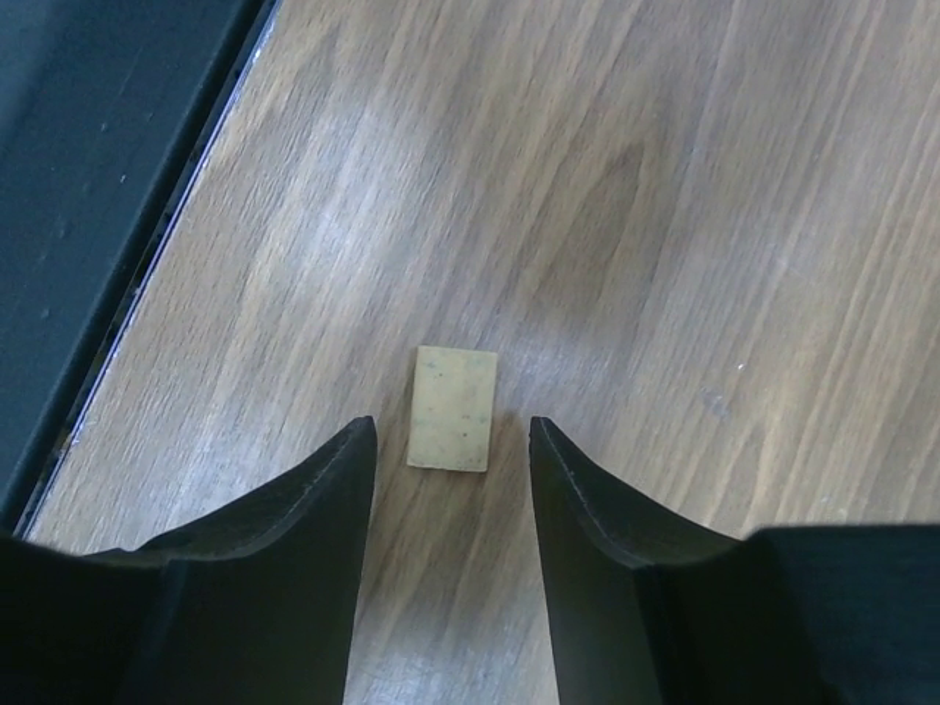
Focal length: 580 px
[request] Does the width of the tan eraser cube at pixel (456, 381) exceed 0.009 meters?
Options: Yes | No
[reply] Yes
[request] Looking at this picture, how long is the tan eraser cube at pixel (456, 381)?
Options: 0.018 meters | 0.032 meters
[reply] 0.032 meters
